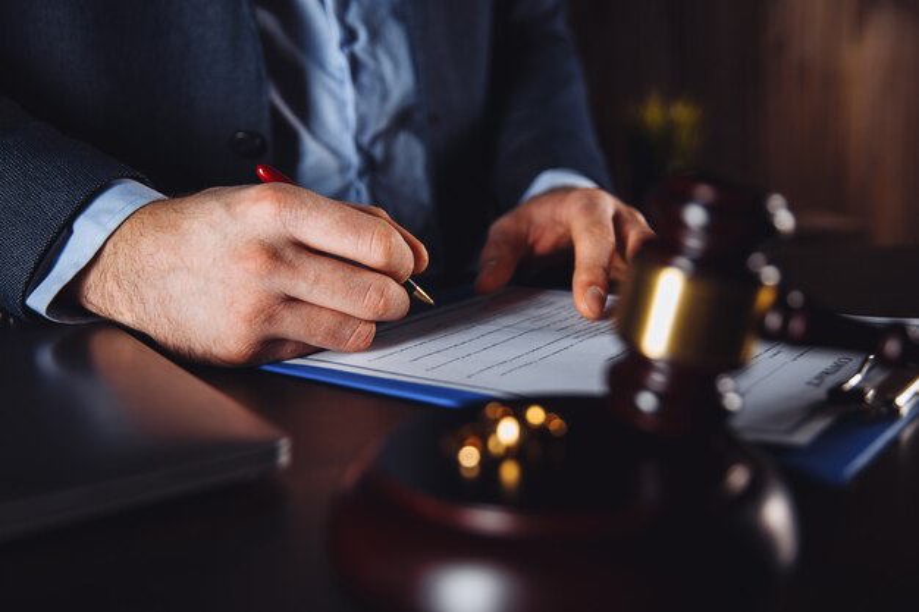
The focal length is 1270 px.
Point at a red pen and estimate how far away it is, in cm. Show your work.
Pixel: (282, 178)
Edges: (257, 165), (433, 304)
Size in the image = √((433 − 257)² + (304 − 165)²) = 224 px
Real size ≈ 11.8 cm
Depth = focal length × real size / size in the image = 1270 × 11.8 / 224 = 66.9 cm
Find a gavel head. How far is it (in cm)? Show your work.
Pixel: (695, 301)
Edges: (654, 430), (730, 184)
Size in the image = √((730 − 654)² + (430 − 184)²) = 257 px
Real size ≈ 8.3 cm
Depth = focal length × real size / size in the image = 1270 × 8.3 / 257 = 41.0 cm
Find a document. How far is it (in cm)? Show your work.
Pixel: (564, 363)
Edges: (269, 367), (846, 376)
Size in the image = √((846 − 269)² + (376 − 367)²) = 577 px
Real size ≈ 26.5 cm
Depth = focal length × real size / size in the image = 1270 × 26.5 / 577 = 58.3 cm
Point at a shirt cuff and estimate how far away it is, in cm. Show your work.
Pixel: (87, 247)
Edges: (38, 313), (132, 181)
Size in the image = √((132 − 38)² + (313 − 181)²) = 162 px
Real size ≈ 8.1 cm
Depth = focal length × real size / size in the image = 1270 × 8.1 / 162 = 63.5 cm
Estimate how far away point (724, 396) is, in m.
0.418
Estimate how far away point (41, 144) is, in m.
0.657
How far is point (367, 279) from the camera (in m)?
0.602
